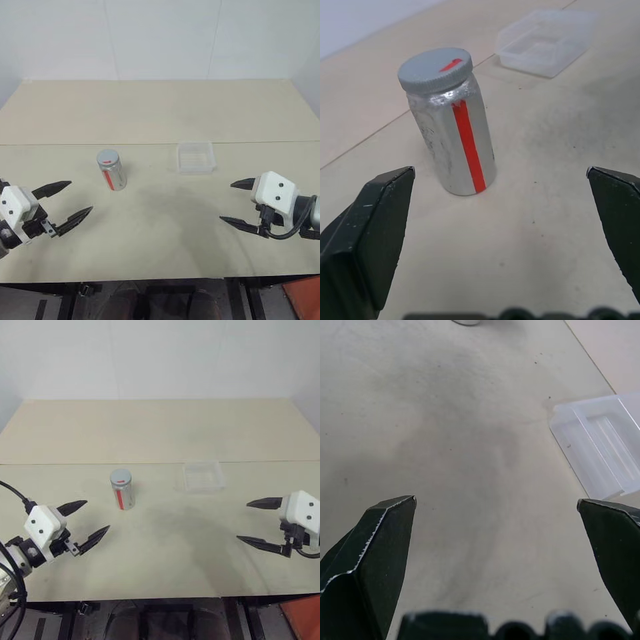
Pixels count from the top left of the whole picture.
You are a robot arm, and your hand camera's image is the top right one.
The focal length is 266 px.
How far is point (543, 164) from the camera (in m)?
0.238
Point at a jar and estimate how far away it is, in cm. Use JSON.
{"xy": [454, 139], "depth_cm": 18.3}
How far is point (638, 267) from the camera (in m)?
0.073
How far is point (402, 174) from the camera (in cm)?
9.2
